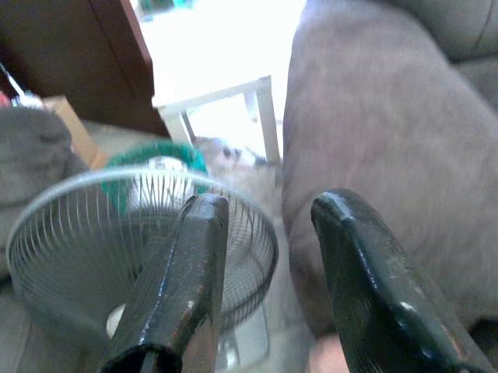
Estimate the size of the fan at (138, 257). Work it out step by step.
Physical span: about 32.1 cm
Edge pixels: (26, 207), (254, 310)
Apparent span = sqrt((254 - 26)^2 + (310 - 207)^2) = 250 px
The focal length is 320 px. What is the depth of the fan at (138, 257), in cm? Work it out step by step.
Depth = focal length * physical span / apparent span = 320 * 32.1 / 250 = 41.1 cm
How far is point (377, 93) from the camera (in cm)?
32.8
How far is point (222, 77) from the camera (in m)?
0.896
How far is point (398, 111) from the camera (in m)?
0.301
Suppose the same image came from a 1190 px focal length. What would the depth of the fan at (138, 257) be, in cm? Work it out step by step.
Depth = focal length * physical span / apparent span = 1190 * 32.1 / 250 = 152.8 cm
